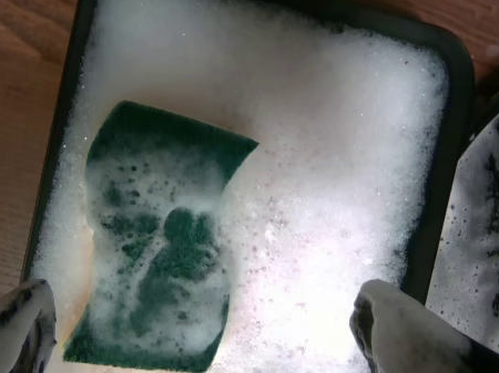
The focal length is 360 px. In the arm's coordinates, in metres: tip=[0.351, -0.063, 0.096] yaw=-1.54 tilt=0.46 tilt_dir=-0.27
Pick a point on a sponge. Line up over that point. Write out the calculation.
Sponge: pixel (160, 252)
Going straight down, the gripper lands at: (182, 245)
Error right in the image: about -0.010 m
Error up in the image: about -0.002 m
Image right, in the arm's axes = (cos(yaw), sin(yaw)) = (cos(-1.54), sin(-1.54)) = (0.031, -1.000)
Image up, in the arm's axes = (-sin(yaw), cos(yaw)) = (1.000, 0.031)
Move = error right * image right + error up * image up = -0.010 * (0.031, -1.000) + (-0.002) * (1.000, 0.031) = (-0.002, 0.010) m
New position = tip + move = (0.351, -0.063) + (-0.002, 0.010) = (0.349, -0.053) m
Distance to move = sqrt((-0.002)^2 + 0.010^2) = 0.010 m
Lined up before the move (within 0.02 m)? 0.010 < 0.02, so yes
